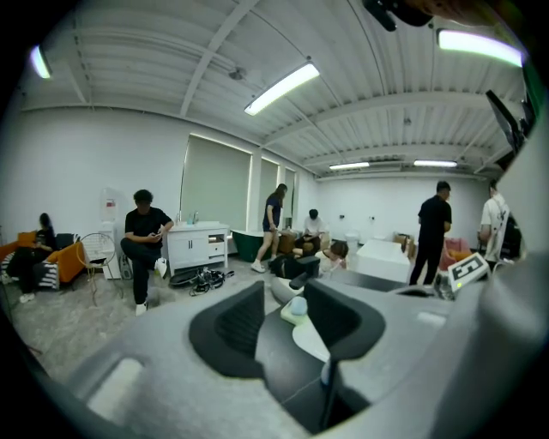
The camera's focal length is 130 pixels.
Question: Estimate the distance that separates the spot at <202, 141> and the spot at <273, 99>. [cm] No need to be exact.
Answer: Around 175 centimeters.

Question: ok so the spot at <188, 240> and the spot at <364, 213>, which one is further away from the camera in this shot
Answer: The spot at <364, 213>.

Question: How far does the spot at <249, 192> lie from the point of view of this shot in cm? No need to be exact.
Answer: Around 316 centimeters.

